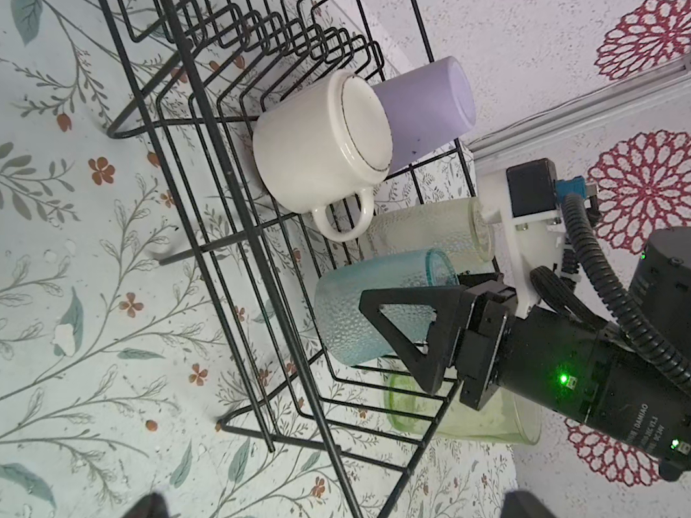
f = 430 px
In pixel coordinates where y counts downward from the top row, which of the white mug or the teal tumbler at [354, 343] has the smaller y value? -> the white mug
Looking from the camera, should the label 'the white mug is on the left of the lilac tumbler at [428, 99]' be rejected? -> no
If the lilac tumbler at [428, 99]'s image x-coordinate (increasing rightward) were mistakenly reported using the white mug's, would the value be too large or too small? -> too small
